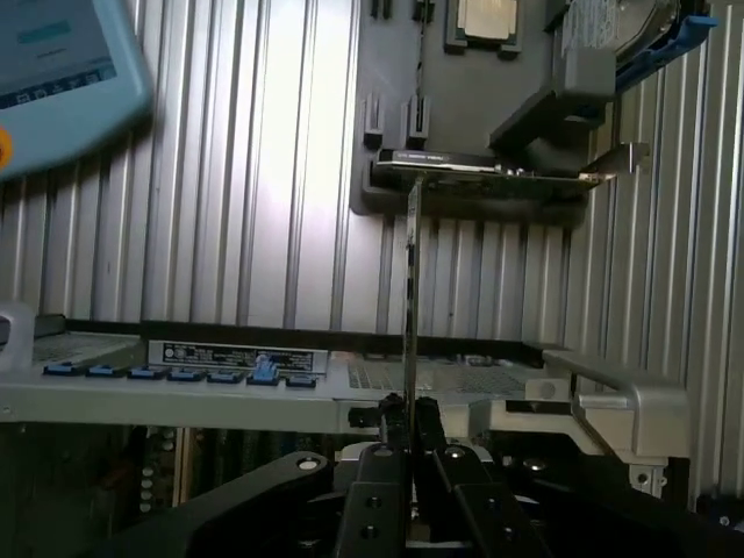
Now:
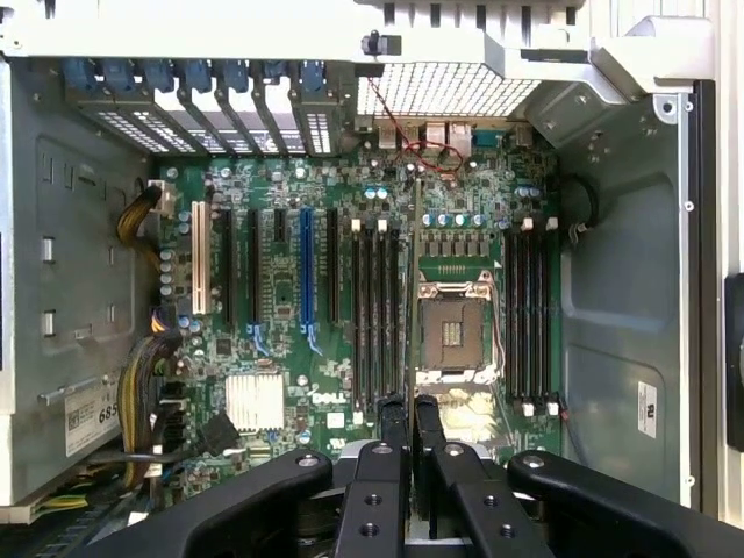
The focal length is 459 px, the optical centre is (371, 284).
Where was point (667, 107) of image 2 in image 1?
[641, 477]
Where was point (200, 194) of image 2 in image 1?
hidden
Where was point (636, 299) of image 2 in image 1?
out of view
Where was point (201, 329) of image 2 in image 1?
hidden
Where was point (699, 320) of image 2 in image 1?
out of view
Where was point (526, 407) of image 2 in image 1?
out of view
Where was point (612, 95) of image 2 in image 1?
[590, 447]
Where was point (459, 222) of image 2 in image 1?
hidden
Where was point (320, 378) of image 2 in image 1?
out of view
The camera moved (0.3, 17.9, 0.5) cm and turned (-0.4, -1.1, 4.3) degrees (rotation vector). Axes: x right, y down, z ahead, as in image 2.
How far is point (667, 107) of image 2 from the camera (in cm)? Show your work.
In image 1: (641, 477)
Lens distortion: small
With the camera's turn undone = (641, 477) rotated by (0.4, 1.1, -4.3) degrees = (666, 454)
Parallax in y = 454 − 107 = 347 px
Pixels from centre = 454 − 284 = 170 px
Depth = (focal length × move down − pixels from centre × move ahead) ÷ parallax = (459 × 17.9 − 170 × 0.5) ÷ 347 = (8216.1 − 85) ÷ 347 = 8131.1 ÷ 347 = 23.4 cm
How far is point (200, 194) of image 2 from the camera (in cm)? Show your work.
In image 1: hidden, so can't triangulate
Depth ≈ 36.1 cm
